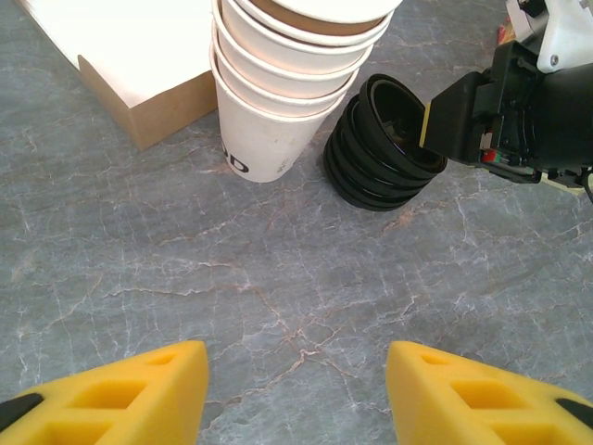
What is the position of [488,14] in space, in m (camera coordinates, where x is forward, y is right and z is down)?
(0.463, 0.252, -0.268)

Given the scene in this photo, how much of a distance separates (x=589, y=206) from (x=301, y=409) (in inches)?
14.56

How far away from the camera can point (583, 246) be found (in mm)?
367

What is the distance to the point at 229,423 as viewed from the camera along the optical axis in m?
0.248

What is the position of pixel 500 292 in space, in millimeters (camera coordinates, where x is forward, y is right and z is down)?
(328, 190, 63)

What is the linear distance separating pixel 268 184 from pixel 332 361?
0.153m

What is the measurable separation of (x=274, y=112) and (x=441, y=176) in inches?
8.68

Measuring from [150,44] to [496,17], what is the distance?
0.430 m

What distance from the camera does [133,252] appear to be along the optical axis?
0.272 meters

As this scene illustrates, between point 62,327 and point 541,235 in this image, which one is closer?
point 62,327

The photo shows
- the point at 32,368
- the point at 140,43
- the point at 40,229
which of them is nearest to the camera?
the point at 32,368

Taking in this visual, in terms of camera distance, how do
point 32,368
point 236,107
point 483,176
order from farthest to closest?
point 483,176 > point 32,368 > point 236,107

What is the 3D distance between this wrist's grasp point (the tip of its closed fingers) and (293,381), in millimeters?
190

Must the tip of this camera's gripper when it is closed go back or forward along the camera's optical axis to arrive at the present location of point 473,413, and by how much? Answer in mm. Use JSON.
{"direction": "back", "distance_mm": 35}

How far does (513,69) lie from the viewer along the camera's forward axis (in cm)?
20.1

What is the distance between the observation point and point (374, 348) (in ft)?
0.941

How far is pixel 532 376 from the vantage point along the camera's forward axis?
1.007ft

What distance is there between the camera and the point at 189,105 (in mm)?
293

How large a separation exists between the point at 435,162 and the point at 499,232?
0.126 metres

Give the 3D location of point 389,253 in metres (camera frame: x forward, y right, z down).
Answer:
(0.318, 0.085, 0.026)

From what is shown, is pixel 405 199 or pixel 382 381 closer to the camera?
pixel 382 381

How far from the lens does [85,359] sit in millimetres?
243

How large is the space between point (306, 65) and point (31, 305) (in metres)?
0.238

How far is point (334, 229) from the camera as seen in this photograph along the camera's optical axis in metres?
0.314

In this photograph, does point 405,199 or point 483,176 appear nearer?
point 405,199

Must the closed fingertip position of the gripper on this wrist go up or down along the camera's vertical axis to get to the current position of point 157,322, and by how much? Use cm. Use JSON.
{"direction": "down", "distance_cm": 3.6}

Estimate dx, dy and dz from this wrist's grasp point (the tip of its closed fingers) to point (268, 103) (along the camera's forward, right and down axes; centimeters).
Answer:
(10.5, -1.4, -10.0)
